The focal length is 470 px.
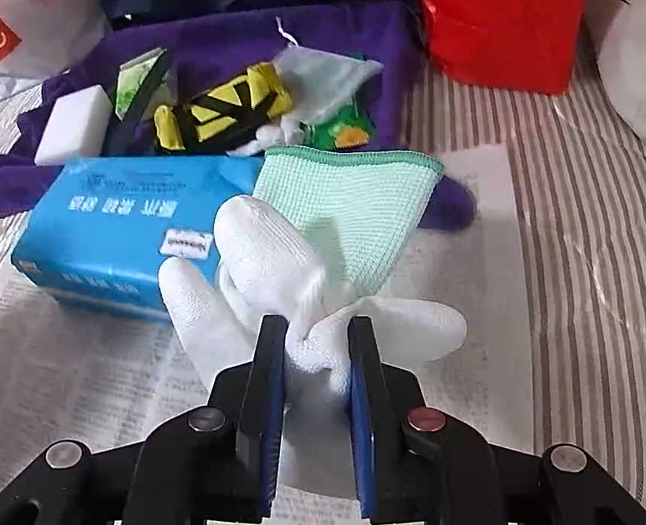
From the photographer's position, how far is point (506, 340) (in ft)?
0.717

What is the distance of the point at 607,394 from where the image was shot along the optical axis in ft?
0.630

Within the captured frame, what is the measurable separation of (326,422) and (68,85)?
43.8 centimetres

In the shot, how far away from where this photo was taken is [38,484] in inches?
2.23

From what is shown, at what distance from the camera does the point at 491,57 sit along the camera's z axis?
0.298 metres

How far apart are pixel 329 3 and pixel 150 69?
0.171 m

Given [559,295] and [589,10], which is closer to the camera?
[559,295]

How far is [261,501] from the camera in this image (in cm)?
6.6

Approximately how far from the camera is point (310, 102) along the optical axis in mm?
318

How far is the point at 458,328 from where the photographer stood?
133mm

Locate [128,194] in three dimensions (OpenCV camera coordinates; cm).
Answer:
(-10.8, -3.6, 24.0)

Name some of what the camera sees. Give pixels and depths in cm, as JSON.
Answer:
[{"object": "newspaper", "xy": [66, 378], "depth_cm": 24.9}, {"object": "white glove", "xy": [292, 280], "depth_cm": 13.1}]

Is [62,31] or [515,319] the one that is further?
[62,31]

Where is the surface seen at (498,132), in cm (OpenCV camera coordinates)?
(12.4, -8.9, 29.9)

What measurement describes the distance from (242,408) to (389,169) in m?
0.105

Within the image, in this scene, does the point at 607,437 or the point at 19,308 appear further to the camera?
the point at 19,308

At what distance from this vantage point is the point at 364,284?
0.501 feet

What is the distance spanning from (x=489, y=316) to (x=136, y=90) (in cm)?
33.1
